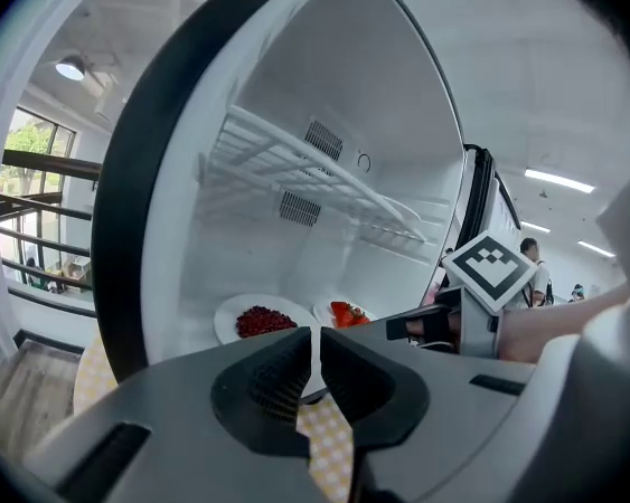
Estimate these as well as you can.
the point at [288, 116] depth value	23.2 centimetres
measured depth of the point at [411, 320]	12.9 centimetres
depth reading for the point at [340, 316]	27.8 centimetres
